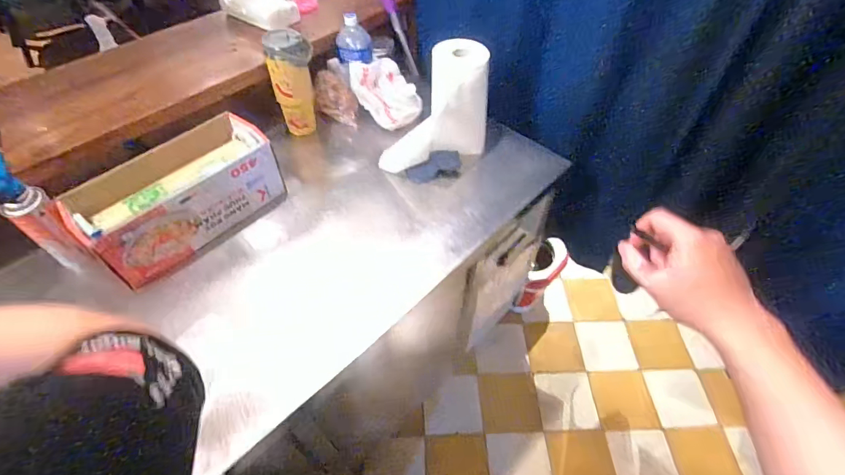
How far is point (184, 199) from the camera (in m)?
0.803
